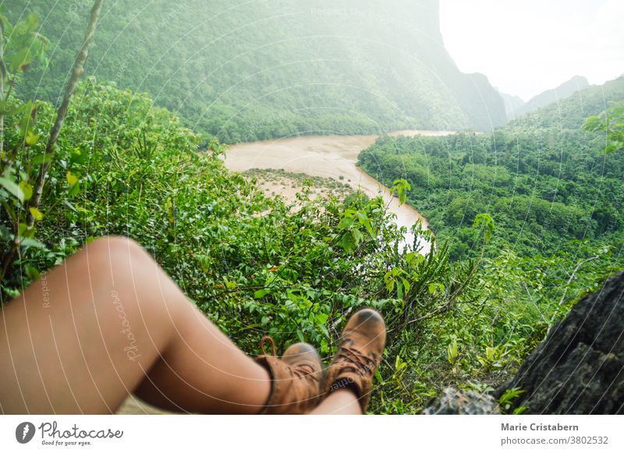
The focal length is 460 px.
Judging by the image, how wide do you think the brown hiking boot near (357, 356) is, in centimeters?
10.2 centimeters, roughly.
Compute the depth of the brown hiking boot near (357, 356) in camera coordinates. Give it in centimeters.
The camera is 104.7 centimeters from the brown hiking boot near (357, 356).
